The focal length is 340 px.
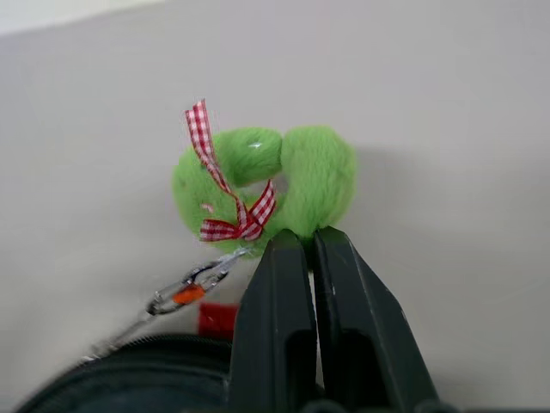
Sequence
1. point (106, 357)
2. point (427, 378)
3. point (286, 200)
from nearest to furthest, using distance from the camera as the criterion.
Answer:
point (427, 378), point (286, 200), point (106, 357)

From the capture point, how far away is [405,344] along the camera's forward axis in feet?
0.201

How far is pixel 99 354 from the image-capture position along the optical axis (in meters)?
0.137

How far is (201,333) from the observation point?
0.427 ft

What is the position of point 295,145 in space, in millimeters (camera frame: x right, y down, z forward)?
(8, -19, 109)

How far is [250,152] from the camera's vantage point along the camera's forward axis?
11.2cm

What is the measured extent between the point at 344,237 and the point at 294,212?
0.055ft

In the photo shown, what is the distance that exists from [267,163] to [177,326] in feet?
0.245

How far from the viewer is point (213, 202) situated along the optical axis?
0.105 meters

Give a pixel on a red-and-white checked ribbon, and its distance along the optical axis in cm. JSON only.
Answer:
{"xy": [250, 227], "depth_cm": 10.1}

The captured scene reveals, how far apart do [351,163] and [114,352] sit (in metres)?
0.117

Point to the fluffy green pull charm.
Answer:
[262,184]

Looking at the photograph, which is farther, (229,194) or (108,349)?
(108,349)

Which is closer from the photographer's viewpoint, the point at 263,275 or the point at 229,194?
the point at 263,275

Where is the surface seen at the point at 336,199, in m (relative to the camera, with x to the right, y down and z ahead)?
(0.018, -0.002, 0.093)

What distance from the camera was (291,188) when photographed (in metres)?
0.100

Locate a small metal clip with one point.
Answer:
(185,293)

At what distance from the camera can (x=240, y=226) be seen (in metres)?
0.101

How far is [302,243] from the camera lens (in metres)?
0.091
